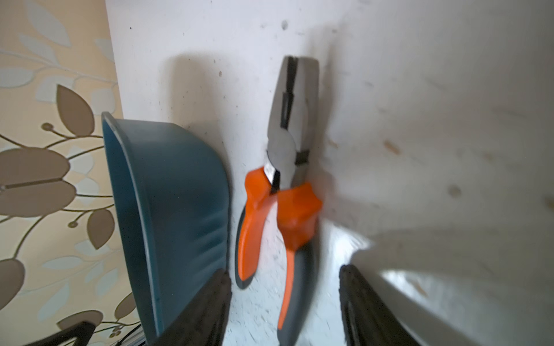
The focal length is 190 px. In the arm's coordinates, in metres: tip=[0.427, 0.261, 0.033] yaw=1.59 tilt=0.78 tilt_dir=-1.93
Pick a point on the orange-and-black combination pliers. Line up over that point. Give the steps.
Orange-and-black combination pliers: at (274, 183)
Where the gripper would land: (291, 272)
Gap right in the picture ≈ -0.013 m
Gap up in the picture ≈ 0.042 m
Picture right, in the arm's axes = (cos(yaw), sin(yaw)) = (cos(1.59), sin(1.59)) = (-0.019, 1.000)
Picture up, in the arm's axes = (-sin(yaw), cos(yaw)) = (-1.000, -0.019)
Move = gap right * picture right + gap up * picture up = -0.013 * (-0.019, 1.000) + 0.042 * (-1.000, -0.019) = (-0.042, -0.014) m
Goal = tip + move = (0.427, 0.261) + (-0.042, -0.014) = (0.385, 0.247) m
Length of the move = sqrt((-0.042)^2 + (-0.014)^2) = 0.044 m
Lined up before the move (within 0.02 m)? 0.044 >= 0.02, so no
